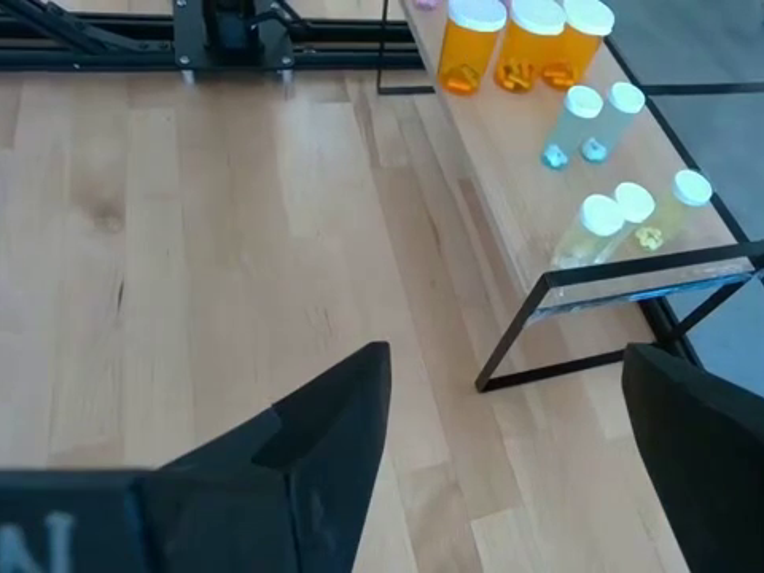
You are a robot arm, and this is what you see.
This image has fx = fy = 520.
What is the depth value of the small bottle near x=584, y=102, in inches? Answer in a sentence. The z-distance from the camera to the small bottle near x=584, y=102 is 14.5 inches.
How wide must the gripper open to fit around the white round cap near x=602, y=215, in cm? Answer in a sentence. Side to side, the width of the white round cap near x=602, y=215 is about 2.7 centimeters.
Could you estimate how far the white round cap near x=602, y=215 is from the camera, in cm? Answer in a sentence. The distance from the camera to the white round cap near x=602, y=215 is 31.1 centimeters.
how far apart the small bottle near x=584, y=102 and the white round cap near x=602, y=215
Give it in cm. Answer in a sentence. Measured in 3D, the distance from the small bottle near x=584, y=102 to the white round cap near x=602, y=215 is 10.6 centimeters.
